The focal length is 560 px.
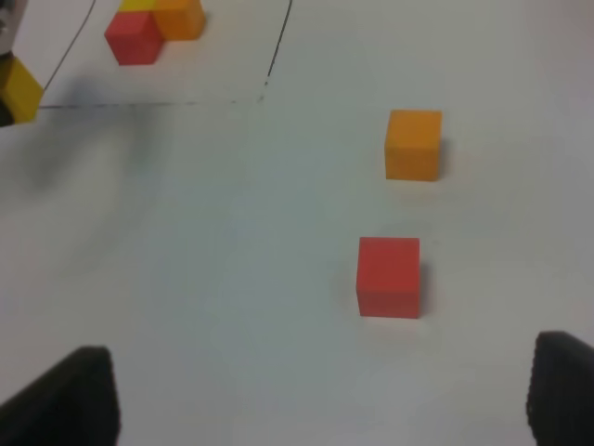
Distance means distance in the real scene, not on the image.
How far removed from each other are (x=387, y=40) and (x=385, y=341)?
0.330m

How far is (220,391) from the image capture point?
1.223ft

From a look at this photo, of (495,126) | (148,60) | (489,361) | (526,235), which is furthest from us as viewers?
(148,60)

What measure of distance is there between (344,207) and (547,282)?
0.513 feet

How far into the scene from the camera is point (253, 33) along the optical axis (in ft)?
2.014

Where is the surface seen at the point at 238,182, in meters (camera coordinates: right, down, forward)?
(-0.053, -0.036, 0.487)

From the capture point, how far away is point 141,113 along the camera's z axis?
0.562m

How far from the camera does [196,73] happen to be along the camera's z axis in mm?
588

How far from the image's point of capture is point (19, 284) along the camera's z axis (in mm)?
451

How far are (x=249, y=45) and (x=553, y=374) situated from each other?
0.549 meters

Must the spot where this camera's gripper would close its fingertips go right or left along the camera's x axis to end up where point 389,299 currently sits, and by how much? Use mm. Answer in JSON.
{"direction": "right", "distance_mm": 56}

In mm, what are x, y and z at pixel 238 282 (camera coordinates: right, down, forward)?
(-45, 44, 424)

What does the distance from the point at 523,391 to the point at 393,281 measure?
0.101 m

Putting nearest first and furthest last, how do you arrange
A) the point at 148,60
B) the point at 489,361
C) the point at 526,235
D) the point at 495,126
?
1. the point at 489,361
2. the point at 526,235
3. the point at 495,126
4. the point at 148,60

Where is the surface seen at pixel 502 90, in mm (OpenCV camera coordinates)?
(181, -119, 508)

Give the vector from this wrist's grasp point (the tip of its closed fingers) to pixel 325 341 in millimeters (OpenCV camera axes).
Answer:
(15, 50, 265)

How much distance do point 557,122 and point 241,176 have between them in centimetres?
26.9

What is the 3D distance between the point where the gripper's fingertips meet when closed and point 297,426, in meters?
0.250

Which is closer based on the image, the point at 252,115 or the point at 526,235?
the point at 526,235

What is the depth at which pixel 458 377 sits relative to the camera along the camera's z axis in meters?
0.357

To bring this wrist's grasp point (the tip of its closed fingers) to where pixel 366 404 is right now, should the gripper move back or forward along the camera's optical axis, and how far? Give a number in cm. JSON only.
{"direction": "forward", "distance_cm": 23.4}

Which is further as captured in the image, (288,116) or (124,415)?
(288,116)

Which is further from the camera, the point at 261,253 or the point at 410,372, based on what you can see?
the point at 261,253

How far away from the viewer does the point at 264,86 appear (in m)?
0.560

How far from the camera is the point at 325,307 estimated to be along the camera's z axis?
0.401 meters

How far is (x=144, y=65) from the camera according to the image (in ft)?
1.999

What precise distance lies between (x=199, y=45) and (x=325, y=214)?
281 mm
